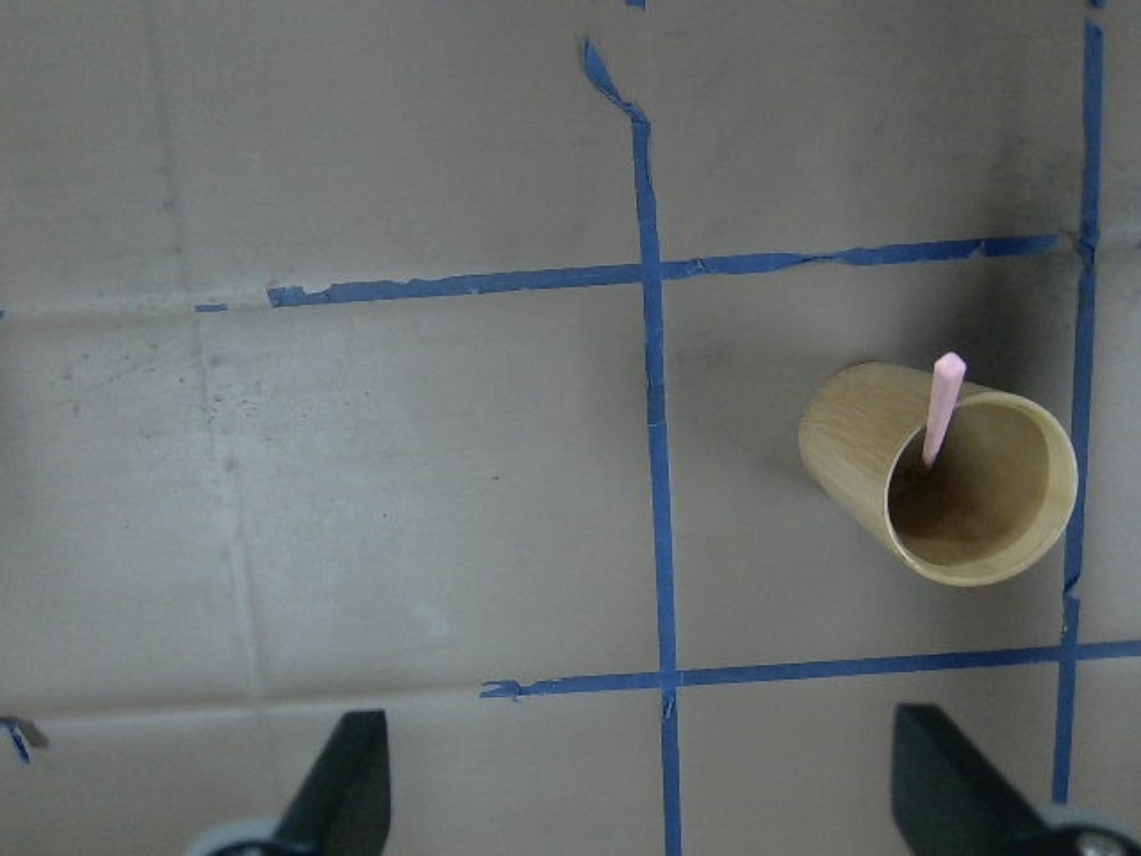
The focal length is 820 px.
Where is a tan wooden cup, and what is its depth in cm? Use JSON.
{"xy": [972, 521], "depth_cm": 39.2}
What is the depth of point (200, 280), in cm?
44.8
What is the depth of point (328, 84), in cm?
42.9
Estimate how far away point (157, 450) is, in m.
0.466
